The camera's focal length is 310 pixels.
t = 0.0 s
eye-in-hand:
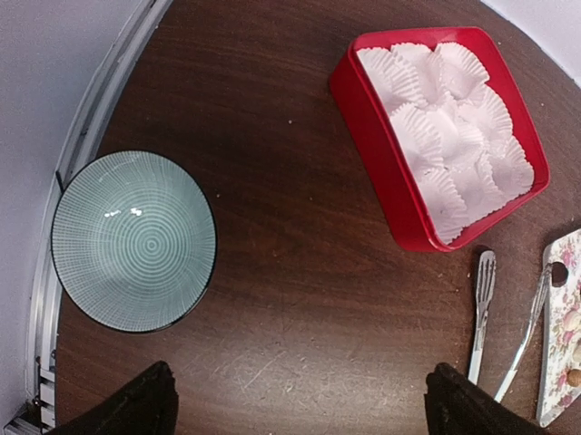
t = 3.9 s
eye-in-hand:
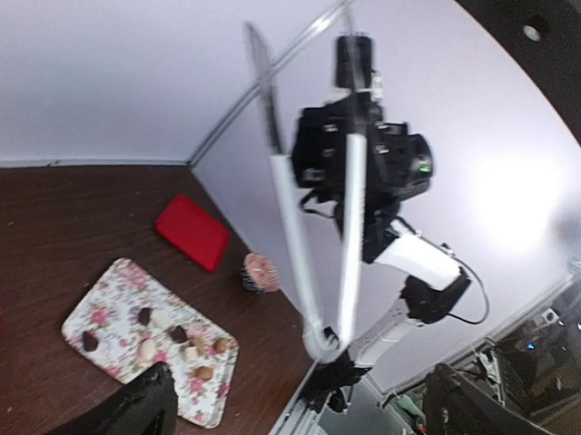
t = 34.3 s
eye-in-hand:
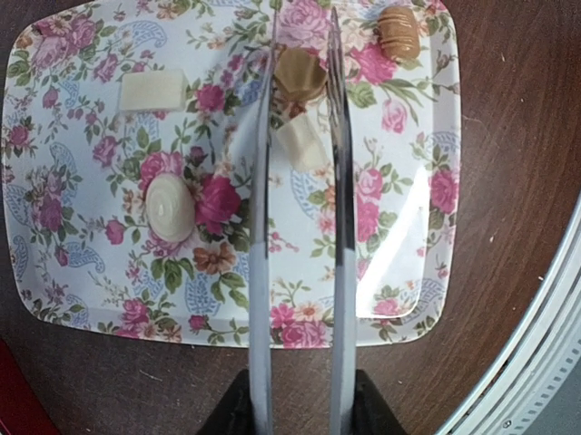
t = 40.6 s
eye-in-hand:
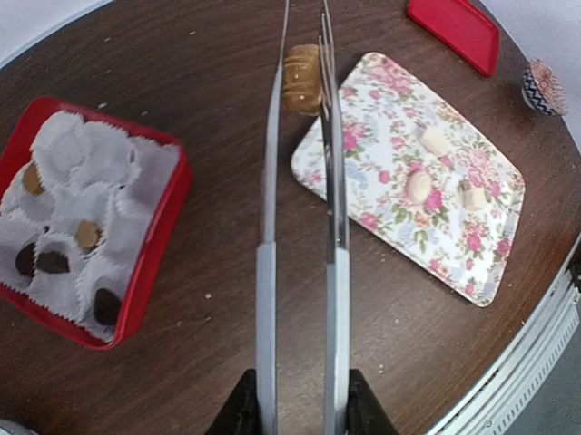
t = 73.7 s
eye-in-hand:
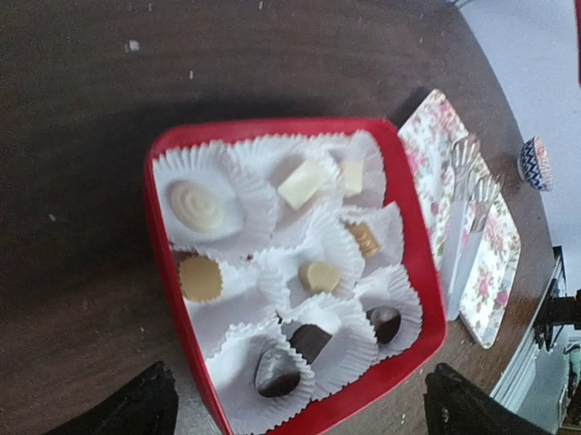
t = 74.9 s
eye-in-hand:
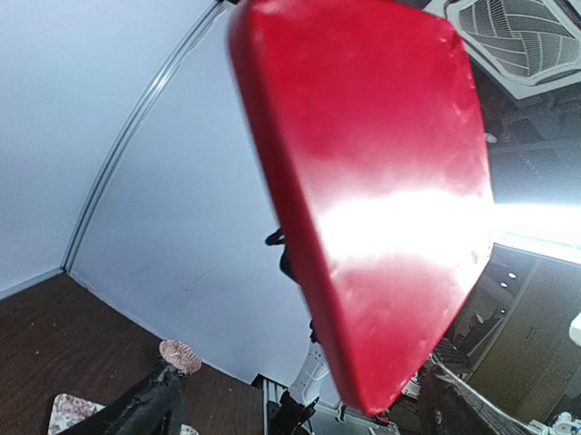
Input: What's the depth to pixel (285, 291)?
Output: 88.0 centimeters
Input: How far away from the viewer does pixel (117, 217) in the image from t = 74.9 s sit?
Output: 80.0 centimeters
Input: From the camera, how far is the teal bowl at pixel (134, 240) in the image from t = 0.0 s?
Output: 20.3 centimeters
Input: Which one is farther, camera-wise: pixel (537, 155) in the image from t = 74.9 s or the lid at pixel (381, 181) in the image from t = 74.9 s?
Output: Pixel (537, 155) in the image from t = 74.9 s
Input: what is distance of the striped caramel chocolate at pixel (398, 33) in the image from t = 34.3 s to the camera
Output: 13.3 centimeters
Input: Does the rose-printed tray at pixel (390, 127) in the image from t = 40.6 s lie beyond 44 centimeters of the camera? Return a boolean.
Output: False
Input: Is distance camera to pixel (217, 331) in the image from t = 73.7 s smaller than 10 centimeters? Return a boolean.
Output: False
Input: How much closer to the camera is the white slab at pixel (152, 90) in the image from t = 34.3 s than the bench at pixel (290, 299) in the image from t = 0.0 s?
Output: 10.6 centimeters
